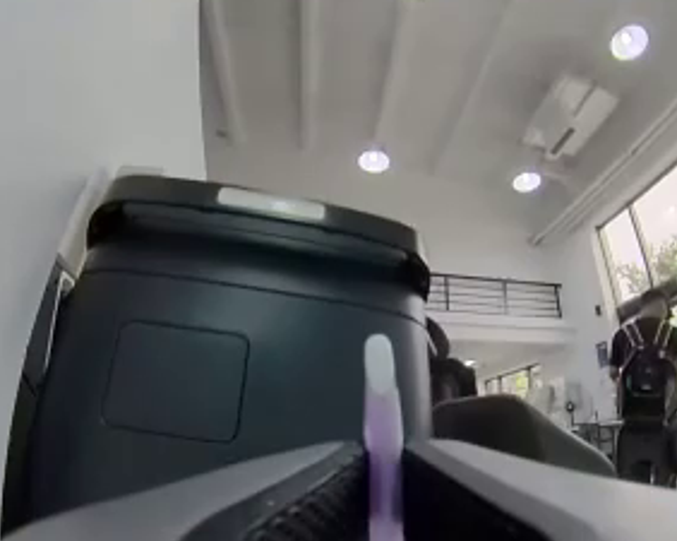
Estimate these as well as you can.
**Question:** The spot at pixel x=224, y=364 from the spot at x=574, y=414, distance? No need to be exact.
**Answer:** around 6.5 m

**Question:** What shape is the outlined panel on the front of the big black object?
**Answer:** Square with rounded corners

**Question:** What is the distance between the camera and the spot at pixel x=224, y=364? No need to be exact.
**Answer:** around 0.4 m

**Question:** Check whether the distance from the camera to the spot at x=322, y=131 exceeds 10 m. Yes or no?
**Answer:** no

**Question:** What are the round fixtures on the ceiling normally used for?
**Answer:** They are used to light the room.

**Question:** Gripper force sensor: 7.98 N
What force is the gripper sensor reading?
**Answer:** 7.98 N

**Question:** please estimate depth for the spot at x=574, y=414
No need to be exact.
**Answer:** around 5.0 m

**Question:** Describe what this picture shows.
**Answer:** A gripper holds a thin white and purple object in front of a large black bin-like object, in a bright room with a high white ceiling, a railed balcony and a person near a window.

